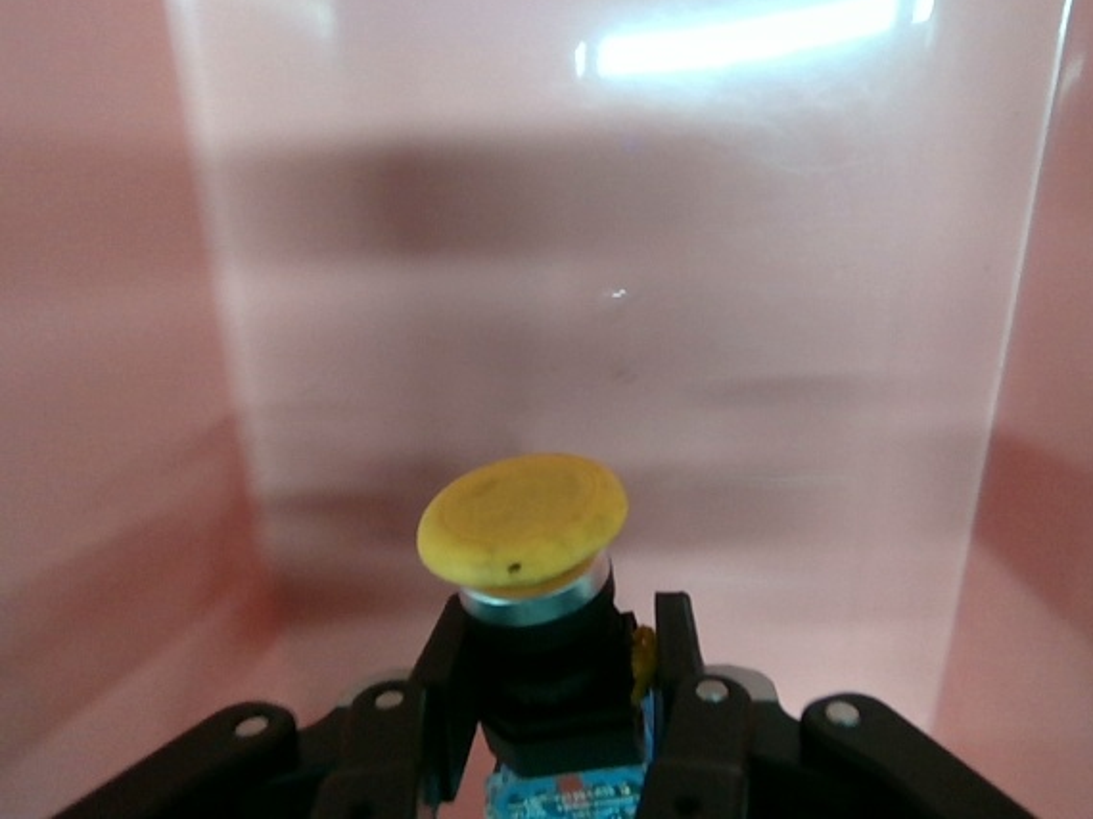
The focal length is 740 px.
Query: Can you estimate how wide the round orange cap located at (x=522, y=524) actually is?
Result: It measures about 3.8 centimetres.
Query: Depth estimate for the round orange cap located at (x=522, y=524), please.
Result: 13.1 centimetres.
